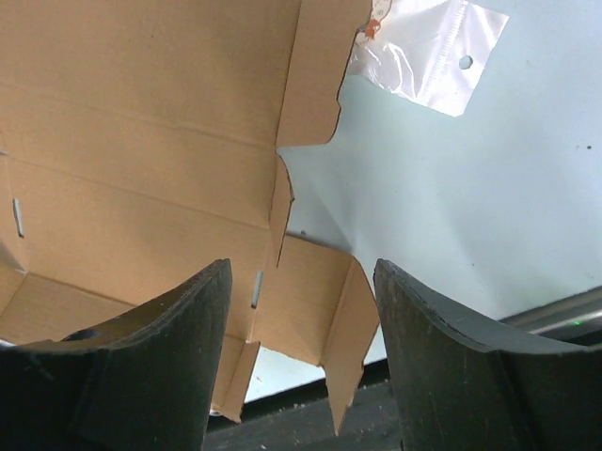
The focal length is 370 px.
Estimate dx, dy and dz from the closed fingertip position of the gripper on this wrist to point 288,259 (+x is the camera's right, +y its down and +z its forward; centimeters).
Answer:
(-0.6, 0.7, 7.6)

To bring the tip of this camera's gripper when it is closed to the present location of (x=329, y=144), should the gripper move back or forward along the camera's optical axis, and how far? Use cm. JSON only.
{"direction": "forward", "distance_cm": 4.4}

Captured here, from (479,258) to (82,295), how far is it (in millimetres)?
277

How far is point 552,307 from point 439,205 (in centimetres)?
9.2

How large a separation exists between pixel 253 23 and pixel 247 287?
0.15 m

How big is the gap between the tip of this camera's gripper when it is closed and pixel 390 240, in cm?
7.9

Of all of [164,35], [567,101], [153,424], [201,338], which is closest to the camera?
[153,424]

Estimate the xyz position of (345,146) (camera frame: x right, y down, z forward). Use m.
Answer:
(0.024, -0.039, 0.191)

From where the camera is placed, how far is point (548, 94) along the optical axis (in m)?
0.16

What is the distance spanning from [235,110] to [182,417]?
0.492 ft

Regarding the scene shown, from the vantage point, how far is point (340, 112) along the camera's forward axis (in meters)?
0.18

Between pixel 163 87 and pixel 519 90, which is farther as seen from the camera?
pixel 163 87

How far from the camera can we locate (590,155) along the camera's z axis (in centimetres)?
17.0

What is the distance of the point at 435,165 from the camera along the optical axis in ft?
0.61

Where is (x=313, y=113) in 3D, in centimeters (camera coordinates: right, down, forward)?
(0.7, -5.4, 18.6)

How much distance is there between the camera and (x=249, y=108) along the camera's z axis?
0.634 ft

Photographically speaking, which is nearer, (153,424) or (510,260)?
(153,424)

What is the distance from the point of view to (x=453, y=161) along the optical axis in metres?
0.18

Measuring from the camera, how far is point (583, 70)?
158 mm

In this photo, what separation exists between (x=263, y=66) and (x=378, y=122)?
0.06 m

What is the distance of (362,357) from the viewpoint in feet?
0.59

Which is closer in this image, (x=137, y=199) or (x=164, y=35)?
(x=164, y=35)

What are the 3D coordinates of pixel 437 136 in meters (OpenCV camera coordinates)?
(0.069, -0.041, 0.180)

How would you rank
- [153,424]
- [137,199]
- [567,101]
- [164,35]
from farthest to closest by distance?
1. [137,199]
2. [164,35]
3. [567,101]
4. [153,424]

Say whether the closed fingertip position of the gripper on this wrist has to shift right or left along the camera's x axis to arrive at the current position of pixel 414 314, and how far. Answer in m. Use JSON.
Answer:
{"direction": "right", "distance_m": 0.033}

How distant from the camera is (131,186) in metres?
0.23

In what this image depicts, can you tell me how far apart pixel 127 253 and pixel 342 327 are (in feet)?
0.50
